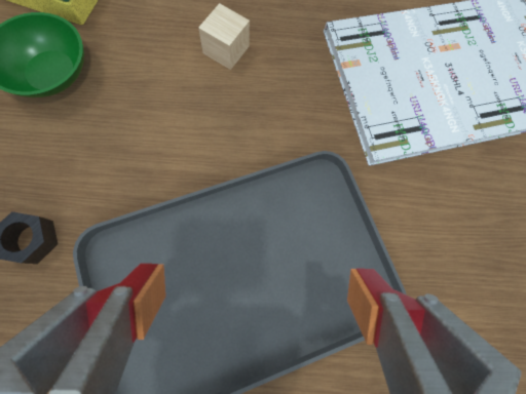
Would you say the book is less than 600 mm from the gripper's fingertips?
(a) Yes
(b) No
a
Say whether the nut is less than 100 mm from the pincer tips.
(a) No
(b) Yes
a
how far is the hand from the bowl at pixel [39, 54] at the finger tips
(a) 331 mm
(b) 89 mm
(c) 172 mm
a
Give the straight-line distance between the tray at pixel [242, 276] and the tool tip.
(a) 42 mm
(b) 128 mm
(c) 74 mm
b
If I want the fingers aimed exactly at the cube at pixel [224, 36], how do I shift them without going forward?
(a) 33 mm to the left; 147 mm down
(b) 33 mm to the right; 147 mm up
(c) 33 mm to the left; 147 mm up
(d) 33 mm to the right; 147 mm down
c
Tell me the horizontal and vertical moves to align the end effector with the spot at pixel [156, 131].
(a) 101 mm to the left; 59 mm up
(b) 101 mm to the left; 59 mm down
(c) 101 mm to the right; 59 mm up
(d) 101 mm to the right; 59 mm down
a
